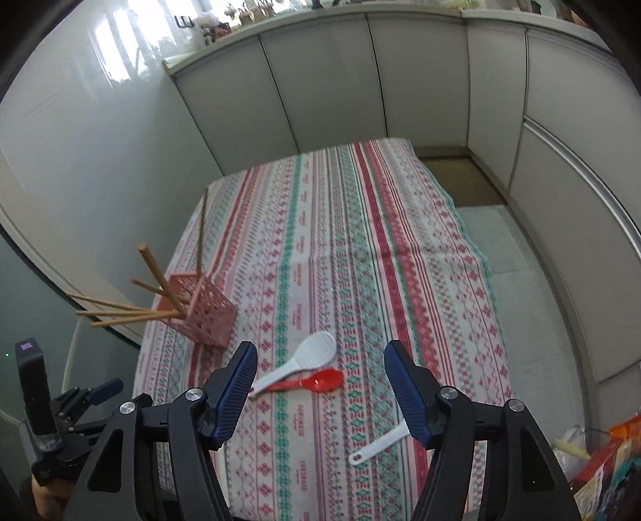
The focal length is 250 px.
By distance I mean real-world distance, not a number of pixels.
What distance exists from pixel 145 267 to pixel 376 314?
676 mm

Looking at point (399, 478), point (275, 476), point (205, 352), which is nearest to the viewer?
point (399, 478)

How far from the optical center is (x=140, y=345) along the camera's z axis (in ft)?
1.417

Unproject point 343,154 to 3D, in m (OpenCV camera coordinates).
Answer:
(0.057, -0.329, 0.581)

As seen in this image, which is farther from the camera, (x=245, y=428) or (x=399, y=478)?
(x=245, y=428)

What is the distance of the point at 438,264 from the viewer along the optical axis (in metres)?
0.335

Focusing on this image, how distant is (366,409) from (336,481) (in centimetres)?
9.9

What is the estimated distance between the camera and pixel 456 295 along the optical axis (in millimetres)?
307

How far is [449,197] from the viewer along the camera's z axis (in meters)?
0.418

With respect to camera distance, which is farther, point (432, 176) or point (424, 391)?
point (432, 176)

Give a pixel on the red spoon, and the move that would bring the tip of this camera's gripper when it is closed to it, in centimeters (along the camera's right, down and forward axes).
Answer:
[309,382], offset (-1.6, 8.9, 15.9)

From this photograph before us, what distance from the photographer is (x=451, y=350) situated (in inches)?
10.67

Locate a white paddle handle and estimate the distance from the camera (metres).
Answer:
[376,445], 0.230 metres

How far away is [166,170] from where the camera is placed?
70.1 cm

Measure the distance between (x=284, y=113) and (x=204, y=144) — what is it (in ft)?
1.315

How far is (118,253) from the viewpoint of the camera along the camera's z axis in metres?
0.505

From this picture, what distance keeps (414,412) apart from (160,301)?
1.112 ft

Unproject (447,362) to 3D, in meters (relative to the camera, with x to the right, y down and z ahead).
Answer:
(0.155, 0.099, 0.264)

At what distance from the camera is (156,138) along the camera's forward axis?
623 millimetres
